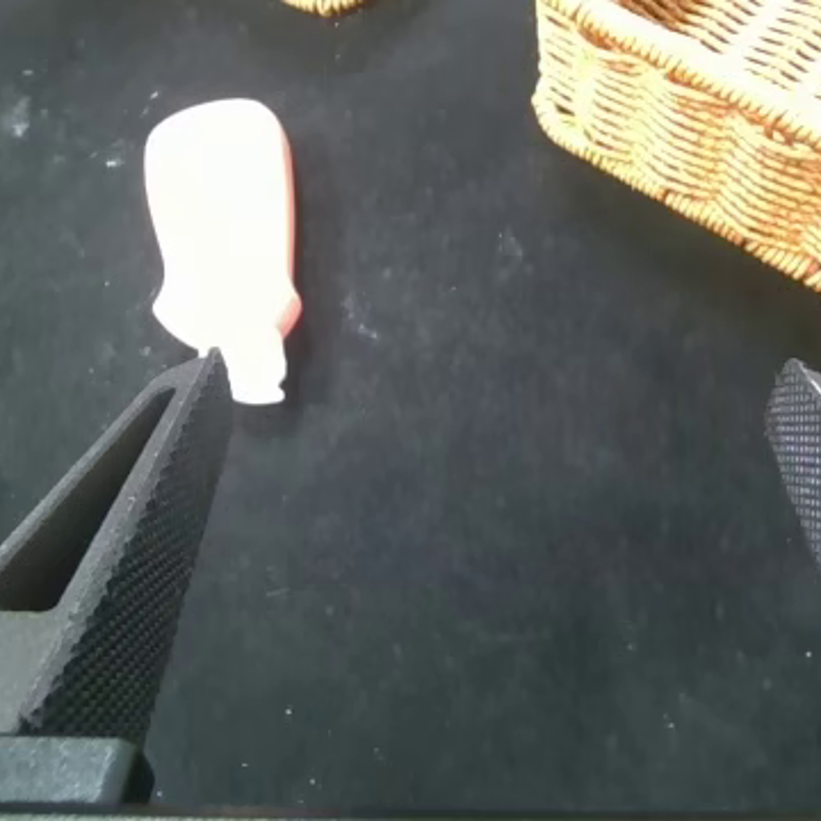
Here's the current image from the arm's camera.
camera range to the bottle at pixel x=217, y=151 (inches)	11
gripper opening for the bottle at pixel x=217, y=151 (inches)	2
